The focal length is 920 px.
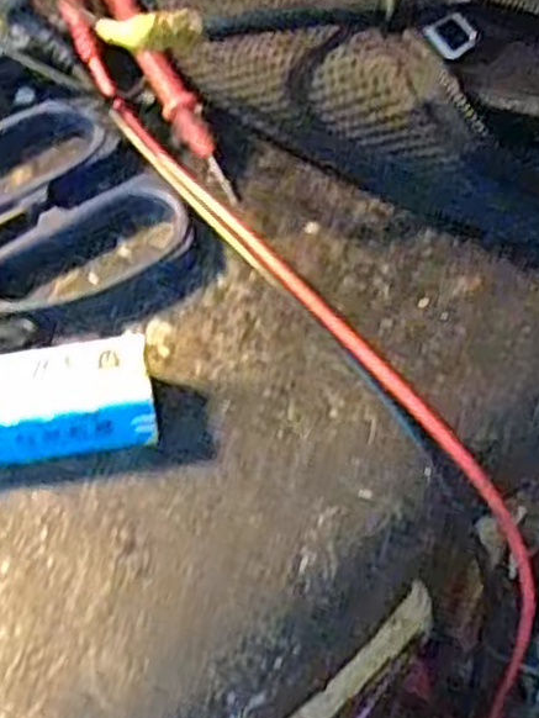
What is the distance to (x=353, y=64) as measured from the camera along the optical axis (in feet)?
0.814

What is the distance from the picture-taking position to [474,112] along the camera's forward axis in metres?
0.233

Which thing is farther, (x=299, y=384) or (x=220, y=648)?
(x=299, y=384)

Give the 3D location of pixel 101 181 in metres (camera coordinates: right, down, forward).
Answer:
(-0.058, -0.061, 0.310)

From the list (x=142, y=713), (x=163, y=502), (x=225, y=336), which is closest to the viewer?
(x=142, y=713)

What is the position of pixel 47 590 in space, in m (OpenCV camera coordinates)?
(-0.055, 0.057, 0.231)

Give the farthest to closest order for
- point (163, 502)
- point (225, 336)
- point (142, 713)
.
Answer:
point (225, 336), point (163, 502), point (142, 713)

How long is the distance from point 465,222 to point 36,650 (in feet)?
0.578

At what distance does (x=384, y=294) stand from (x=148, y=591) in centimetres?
11.3

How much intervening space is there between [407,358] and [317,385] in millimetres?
28

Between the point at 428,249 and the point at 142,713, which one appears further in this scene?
the point at 428,249

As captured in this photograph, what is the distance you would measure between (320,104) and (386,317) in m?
0.066

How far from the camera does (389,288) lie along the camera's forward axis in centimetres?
28.4

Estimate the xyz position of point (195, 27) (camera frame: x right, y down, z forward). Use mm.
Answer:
(-20, -90, 244)

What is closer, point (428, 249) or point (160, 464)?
point (160, 464)

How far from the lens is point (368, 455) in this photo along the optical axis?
254mm

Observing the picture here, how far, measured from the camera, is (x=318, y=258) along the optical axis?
0.289 metres

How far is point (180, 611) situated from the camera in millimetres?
230

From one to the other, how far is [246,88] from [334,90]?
0.119 feet

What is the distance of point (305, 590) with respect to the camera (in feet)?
0.781

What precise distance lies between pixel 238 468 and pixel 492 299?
0.311ft

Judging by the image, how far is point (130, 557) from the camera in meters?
0.236

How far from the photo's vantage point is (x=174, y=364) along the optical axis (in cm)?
26.7
